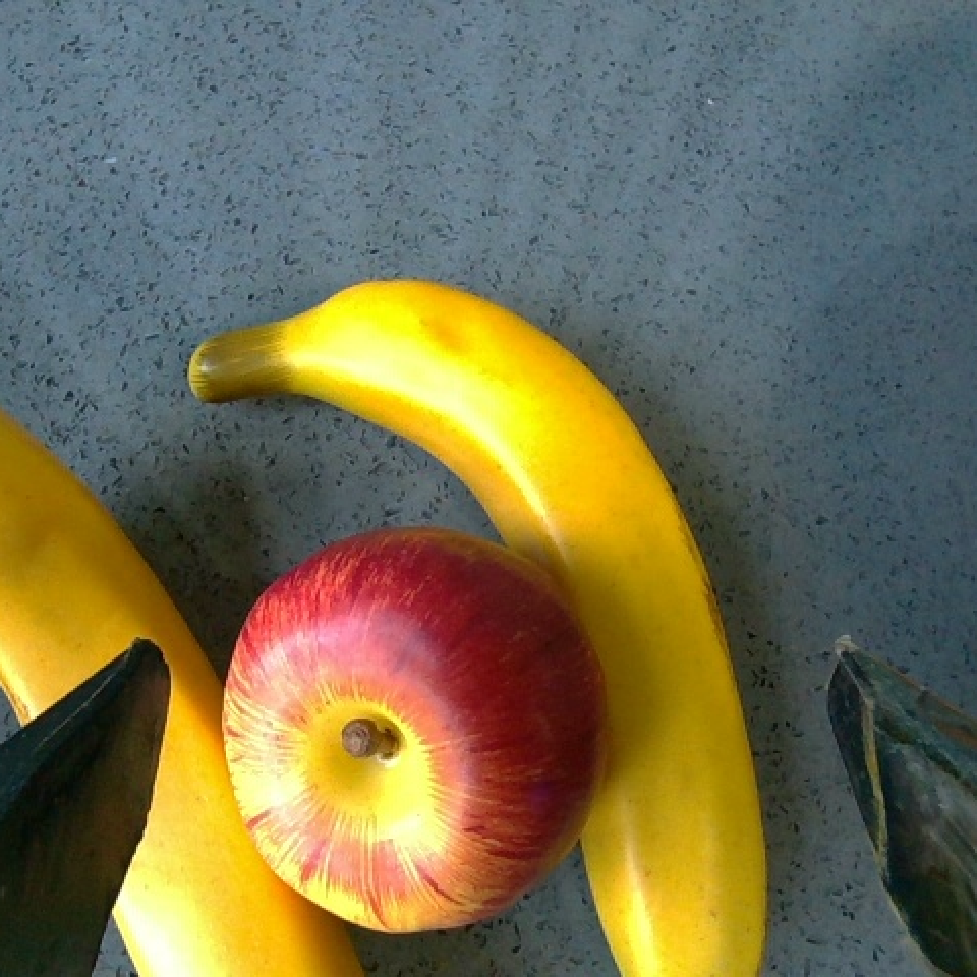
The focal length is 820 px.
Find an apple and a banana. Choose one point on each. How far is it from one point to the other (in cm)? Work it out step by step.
Apple: at (414, 721), depth ≈ 13.0 cm
Banana: at (35, 570), depth ≈ 16.3 cm
Difference across the image ≈ 7.9 cm
Depth difference = 16.3 - 13.0 = 3.3 cm
Total distance = sqrt(difference across the image^2 + depth difference^2) = sqrt(7.9^2 + 3.3^2) = 8.6 cm
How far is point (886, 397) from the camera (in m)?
0.238
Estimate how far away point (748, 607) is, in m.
0.215
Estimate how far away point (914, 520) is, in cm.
22.6
